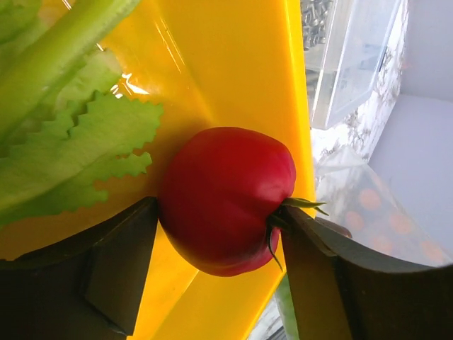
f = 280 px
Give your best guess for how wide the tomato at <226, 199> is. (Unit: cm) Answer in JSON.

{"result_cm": 5.3}

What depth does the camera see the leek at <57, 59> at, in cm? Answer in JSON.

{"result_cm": 7.1}

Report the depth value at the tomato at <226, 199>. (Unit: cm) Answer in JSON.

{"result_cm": 11.4}

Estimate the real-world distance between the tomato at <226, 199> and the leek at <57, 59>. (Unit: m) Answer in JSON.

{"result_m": 0.073}

